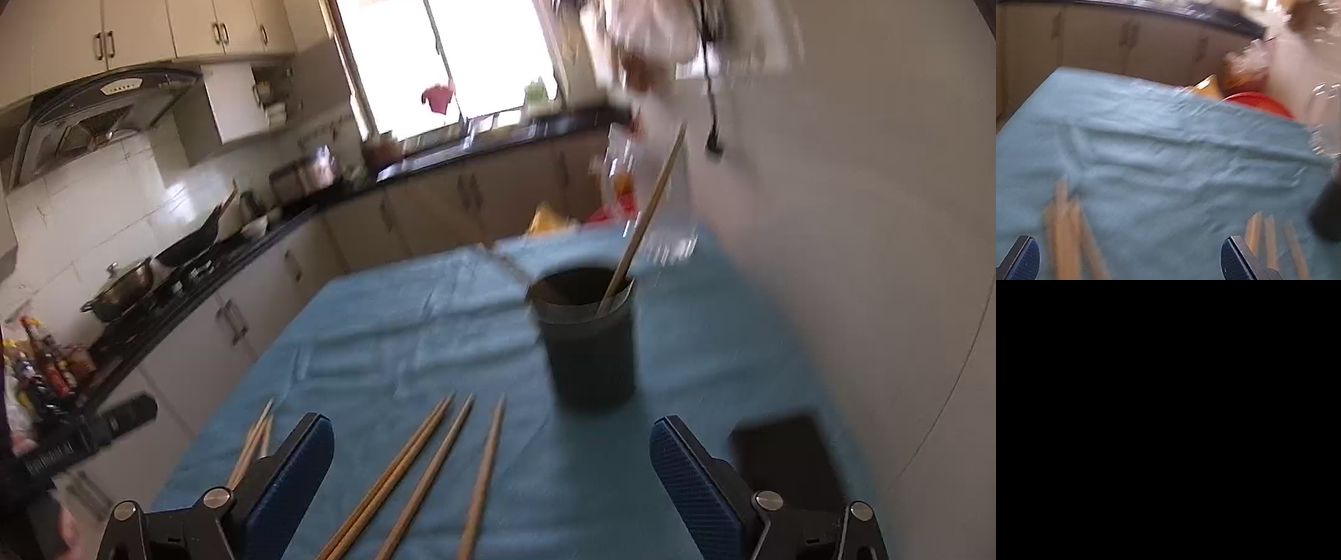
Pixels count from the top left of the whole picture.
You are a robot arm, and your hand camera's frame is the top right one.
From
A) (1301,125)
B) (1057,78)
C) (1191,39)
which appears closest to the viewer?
(1057,78)

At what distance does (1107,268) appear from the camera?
9.74 inches

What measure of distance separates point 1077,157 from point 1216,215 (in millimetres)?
196

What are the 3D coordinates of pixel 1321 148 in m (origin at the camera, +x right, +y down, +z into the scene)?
(0.342, 0.014, 0.582)

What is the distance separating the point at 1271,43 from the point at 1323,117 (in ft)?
3.003

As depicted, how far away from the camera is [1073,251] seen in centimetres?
25.1

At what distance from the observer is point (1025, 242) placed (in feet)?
0.309

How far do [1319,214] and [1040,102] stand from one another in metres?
0.480

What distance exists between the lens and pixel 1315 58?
967mm

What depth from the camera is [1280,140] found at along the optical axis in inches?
22.61

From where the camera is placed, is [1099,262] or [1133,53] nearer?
[1099,262]

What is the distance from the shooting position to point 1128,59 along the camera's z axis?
151.4 cm

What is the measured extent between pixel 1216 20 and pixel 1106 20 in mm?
582

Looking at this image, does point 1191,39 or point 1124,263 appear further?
point 1191,39

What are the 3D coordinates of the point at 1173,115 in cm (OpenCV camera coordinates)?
(1.0, -4.6, 54.5)

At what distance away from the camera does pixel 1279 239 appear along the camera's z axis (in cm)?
33.7

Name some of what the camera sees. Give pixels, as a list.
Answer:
- glass mug (1329, 117)

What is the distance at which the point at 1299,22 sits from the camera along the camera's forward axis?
1.041 m
